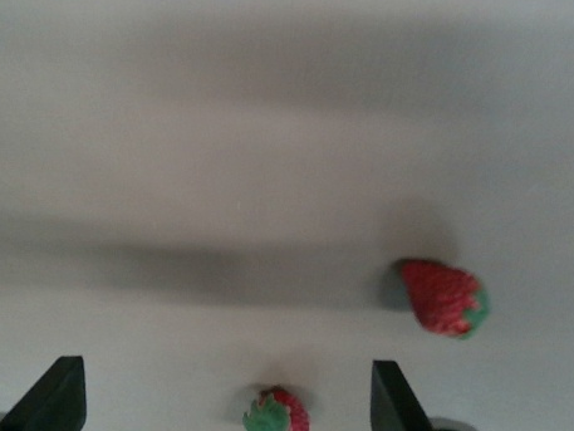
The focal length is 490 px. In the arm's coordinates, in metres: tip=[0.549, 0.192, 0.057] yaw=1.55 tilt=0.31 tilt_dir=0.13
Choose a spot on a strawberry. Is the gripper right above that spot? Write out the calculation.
Strawberry: at (450, 302)
Where the gripper would land: (232, 265)
Error right in the image ≈ 0.091 m
Error up in the image ≈ -0.006 m
Image right, in the arm's axes = (cos(yaw), sin(yaw)) = (cos(1.55), sin(1.55)) = (0.021, 1.000)
Image up, in the arm's axes = (-sin(yaw), cos(yaw)) = (-1.000, 0.021)
Move = error right · image right + error up · image up = 0.091 · (0.021, 1.000) + (-0.006) · (-1.000, 0.021) = (0.008, 0.091) m
New position = tip + move = (0.549, 0.192) + (0.008, 0.091) = (0.557, 0.283) m
Length of the move = √(0.008² + 0.091²) = 0.091 m
Lined up (within 0.02 m)? 0.091 ≥ 0.02, so no
